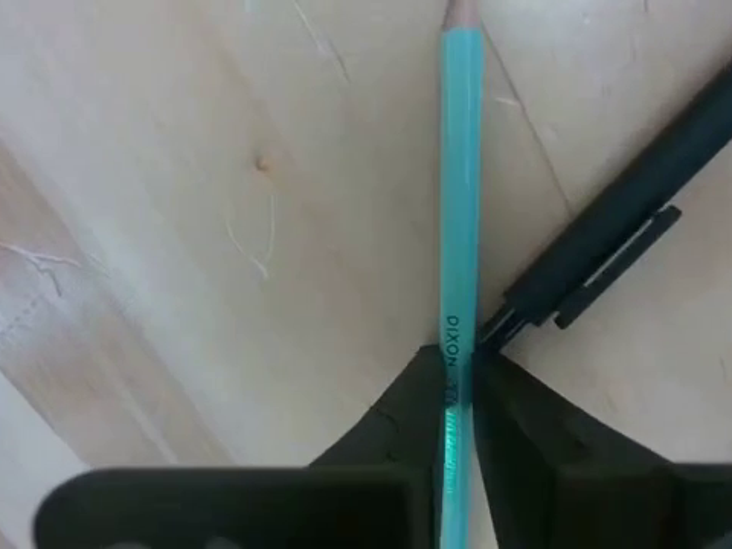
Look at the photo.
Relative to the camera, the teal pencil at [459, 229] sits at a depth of 10 cm.
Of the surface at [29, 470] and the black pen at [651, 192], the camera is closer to the black pen at [651, 192].
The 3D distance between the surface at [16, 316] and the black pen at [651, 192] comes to 14 cm.
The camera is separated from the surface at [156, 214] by 11 cm.
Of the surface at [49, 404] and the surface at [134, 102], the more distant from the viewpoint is the surface at [49, 404].
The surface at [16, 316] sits 12 cm from the camera.
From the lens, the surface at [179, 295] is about 11 cm away.
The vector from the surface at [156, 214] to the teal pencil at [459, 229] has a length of 6 cm.
